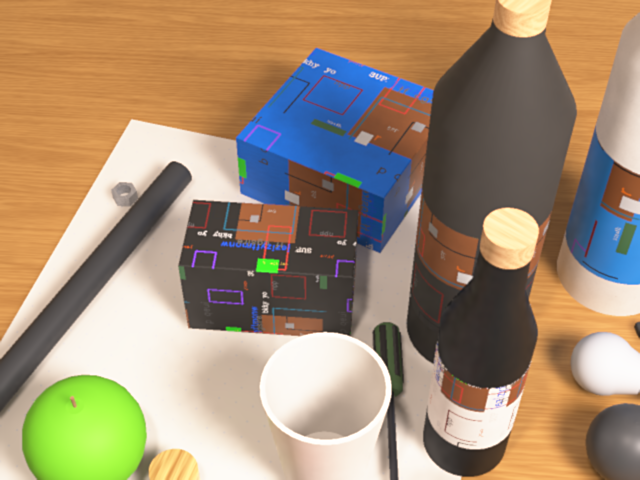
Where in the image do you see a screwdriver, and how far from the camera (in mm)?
(393,360), 760 mm

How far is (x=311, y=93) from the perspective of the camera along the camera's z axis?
0.878 m

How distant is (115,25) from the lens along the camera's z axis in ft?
3.444

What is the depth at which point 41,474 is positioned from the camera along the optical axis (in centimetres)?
66.9

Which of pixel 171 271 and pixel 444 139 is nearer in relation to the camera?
pixel 444 139

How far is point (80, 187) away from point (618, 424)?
49.3 centimetres

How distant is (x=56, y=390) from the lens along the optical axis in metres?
0.681

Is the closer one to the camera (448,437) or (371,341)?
(448,437)

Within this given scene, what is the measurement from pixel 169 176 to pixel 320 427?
266 mm

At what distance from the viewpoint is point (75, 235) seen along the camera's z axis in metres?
0.864

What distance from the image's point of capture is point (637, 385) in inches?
29.06

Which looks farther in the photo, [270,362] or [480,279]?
[270,362]

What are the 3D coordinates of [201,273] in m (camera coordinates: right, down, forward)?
(-0.086, 0.024, 0.747)

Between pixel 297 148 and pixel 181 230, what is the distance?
123 mm

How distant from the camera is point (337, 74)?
0.894 m

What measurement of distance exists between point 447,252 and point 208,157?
0.315 m

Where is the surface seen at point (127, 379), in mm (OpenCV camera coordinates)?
(-145, 105, 772)

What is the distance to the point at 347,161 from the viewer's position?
825mm

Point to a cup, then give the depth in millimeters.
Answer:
(325, 405), 719 millimeters
